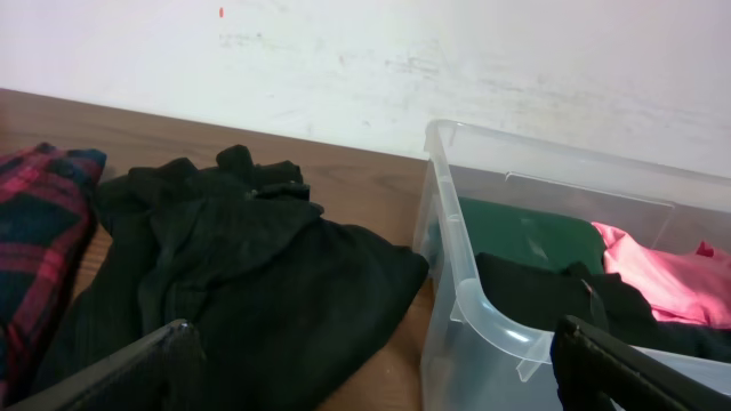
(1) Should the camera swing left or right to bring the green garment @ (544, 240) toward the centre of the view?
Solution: right
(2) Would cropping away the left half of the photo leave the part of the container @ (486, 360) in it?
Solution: yes
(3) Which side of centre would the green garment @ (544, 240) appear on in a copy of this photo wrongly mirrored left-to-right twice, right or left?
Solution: right
